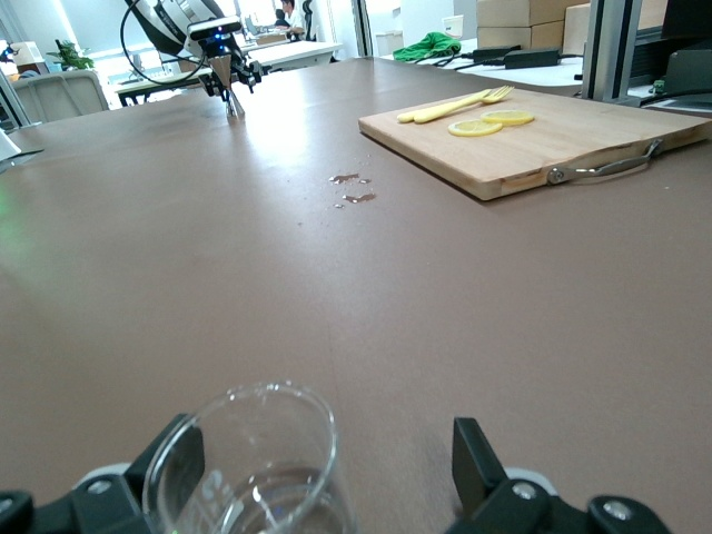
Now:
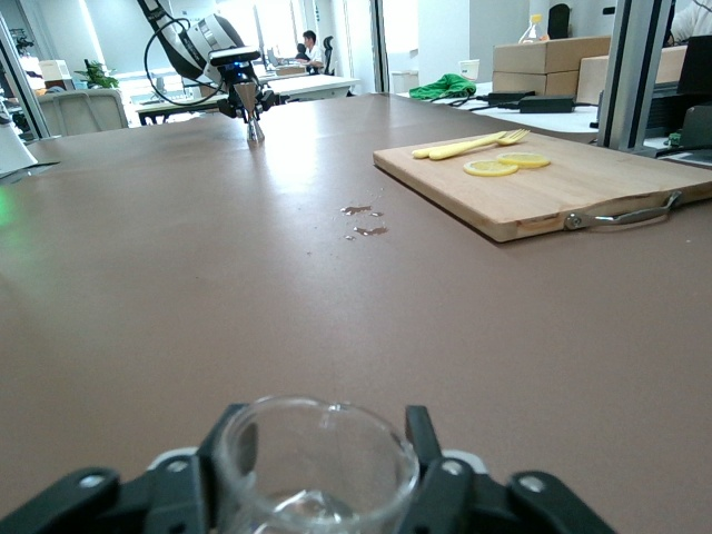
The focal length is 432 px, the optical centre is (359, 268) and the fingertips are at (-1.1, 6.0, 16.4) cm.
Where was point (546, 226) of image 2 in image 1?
[530, 182]
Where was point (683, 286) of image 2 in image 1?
[660, 231]
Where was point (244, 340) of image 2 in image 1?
[243, 310]
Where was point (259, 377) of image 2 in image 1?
[260, 343]
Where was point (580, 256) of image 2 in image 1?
[562, 209]
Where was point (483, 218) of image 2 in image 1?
[468, 178]
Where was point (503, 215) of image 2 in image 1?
[487, 173]
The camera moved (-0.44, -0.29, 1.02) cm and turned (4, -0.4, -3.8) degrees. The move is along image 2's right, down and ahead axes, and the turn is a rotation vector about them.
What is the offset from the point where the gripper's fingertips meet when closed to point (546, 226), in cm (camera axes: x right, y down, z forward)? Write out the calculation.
In image 1: (530, 182)
Lens distortion: small, but there's too little parallax to triangulate reliably
Depth by eye ≈ 34.2 cm
Right of the camera ≈ 15.0 cm
Down from the camera ≈ -3.4 cm
From the fingertips = (right, down, depth) - fingertips = (15.0, -3.4, 34.2) - (-1.1, 6.0, 16.4) = (16.1, -9.4, 17.8) cm
If I closed now, would that point be between the fingertips? no
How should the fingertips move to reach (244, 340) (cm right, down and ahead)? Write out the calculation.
In image 1: (243, 310)
Lens distortion: small
Corrected for the turn = (243, 310) rotated by (-4, 0.4, 3.8) degrees = (242, 333)
Shift in y = 333 - 340 = -7 px, too small to triangulate
Depth by eye ≈ 25.8 cm
Right of the camera = (x - centre x) * depth / focal length = (244 - 359) * 25.8 / 432 = -6.9 cm
Down from the camera = (y - centre y) * depth / focal length = (340 - 268) * 25.8 / 432 = 4.3 cm
From the fingertips = (right, down, depth) - fingertips = (-6.9, 4.3, 25.8) - (-1.1, 6.0, 16.4) = (-5.8, -1.7, 9.4) cm
If I closed now, would that point be between the fingertips? no
